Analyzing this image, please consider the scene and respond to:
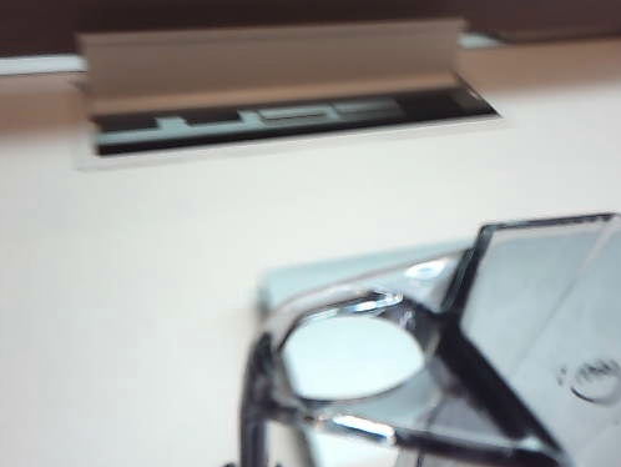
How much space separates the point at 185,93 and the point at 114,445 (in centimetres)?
33.7

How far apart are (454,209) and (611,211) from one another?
132 millimetres

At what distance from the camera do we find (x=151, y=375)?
30.5cm

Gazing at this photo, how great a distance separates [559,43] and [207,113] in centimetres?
45.0

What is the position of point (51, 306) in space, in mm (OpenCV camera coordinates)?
(-152, 43, 331)

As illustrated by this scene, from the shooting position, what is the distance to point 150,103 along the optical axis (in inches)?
19.85

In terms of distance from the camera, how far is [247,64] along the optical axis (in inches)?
20.50

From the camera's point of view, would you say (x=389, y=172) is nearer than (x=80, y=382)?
No

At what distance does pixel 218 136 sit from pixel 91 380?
9.57 inches

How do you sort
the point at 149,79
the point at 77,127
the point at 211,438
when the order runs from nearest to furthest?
the point at 211,438, the point at 77,127, the point at 149,79

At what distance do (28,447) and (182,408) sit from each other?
74mm

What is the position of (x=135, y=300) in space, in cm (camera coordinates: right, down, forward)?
(-10.6, 4.0, 34.1)

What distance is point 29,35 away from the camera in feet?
1.563

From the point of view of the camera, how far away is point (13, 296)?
333 millimetres

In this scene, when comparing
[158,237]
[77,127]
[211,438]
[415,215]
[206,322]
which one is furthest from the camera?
[77,127]

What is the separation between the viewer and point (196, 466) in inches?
10.63

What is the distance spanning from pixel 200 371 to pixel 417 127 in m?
0.315

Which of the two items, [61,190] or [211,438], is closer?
[211,438]

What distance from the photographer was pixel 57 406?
286mm

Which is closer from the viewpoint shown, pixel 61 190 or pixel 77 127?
pixel 61 190

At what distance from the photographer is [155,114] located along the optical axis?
0.492 m

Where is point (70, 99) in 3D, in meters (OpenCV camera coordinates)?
(-0.206, -0.115, 0.493)

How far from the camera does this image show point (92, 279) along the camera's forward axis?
350mm
